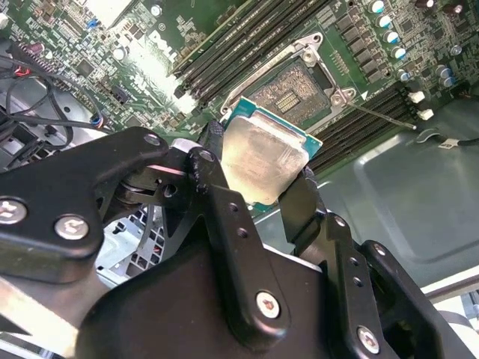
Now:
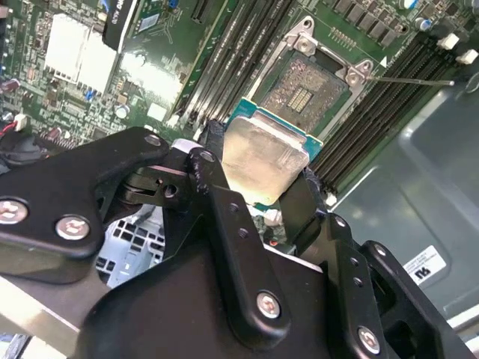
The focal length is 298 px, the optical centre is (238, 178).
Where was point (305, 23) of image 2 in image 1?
[315, 37]
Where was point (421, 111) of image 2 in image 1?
[378, 147]
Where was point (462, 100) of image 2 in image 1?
[412, 147]
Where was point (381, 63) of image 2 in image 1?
[362, 95]
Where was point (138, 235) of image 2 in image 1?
hidden
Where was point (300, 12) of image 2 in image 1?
[314, 26]
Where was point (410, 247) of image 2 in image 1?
hidden
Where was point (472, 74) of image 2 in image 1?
[424, 129]
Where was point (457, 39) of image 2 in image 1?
[423, 97]
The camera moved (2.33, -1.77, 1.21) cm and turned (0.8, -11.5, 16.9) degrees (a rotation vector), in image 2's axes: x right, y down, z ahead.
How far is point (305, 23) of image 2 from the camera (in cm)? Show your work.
In image 1: (315, 37)
Lens distortion: small
Corrected for the turn = (315, 37) rotated by (-0.8, 11.5, -16.9) degrees = (334, 8)
Disparity in x = 334 − 305 = 29 px
Pixels from centre = 334 − 238 = 96 px
Depth = (focal length × move right − pixels from centre × move ahead) / disparity = (298 × 2.33 − 96 × 1.21) / 29 = (694.34 − 116.16) / 29 = 578.18 / 29 = 19.9 cm
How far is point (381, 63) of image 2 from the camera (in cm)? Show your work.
In image 1: (362, 95)
Lens distortion: small
Corrected for the turn = (362, 95) rotated by (-0.8, 11.5, -16.9) degrees = (404, 46)
Disparity in x = 404 − 381 = 23 px
Pixels from centre = 404 − 238 = 166 px
Depth = (focal length × move right − pixels from centre × move ahead) / disparity = (298 × 2.33 − 166 × 1.21) / 23 = (694.34 − 200.86) / 23 = 493.48 / 23 = 21.5 cm
